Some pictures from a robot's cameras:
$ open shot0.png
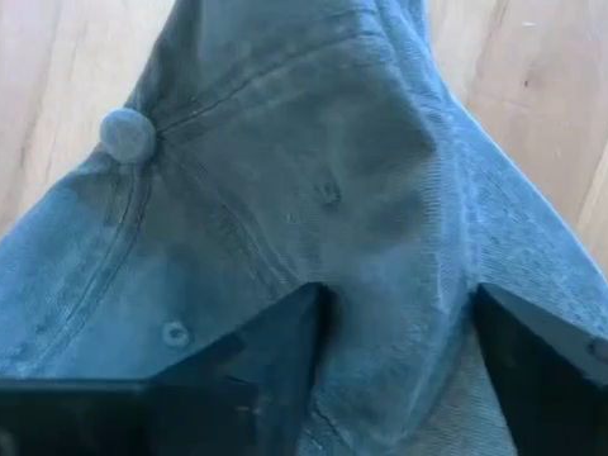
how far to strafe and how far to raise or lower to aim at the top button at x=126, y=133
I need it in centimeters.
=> Left: 7.6cm; up: 4.3cm.
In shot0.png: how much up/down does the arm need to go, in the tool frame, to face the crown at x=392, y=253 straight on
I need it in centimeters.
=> Up: 1.4cm.
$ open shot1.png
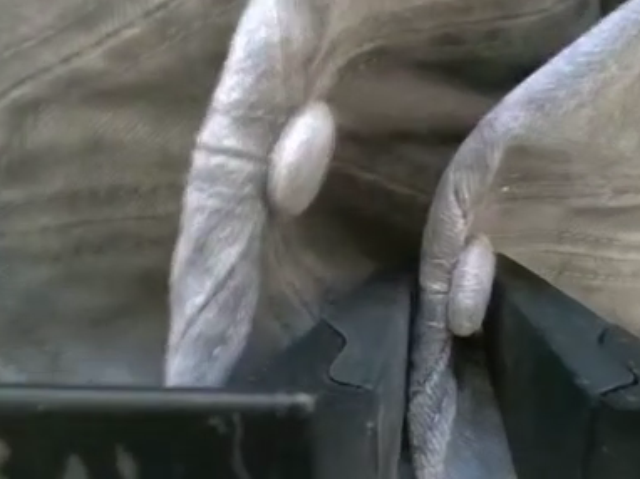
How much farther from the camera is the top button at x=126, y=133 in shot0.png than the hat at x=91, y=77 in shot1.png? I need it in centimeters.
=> 3.0cm.
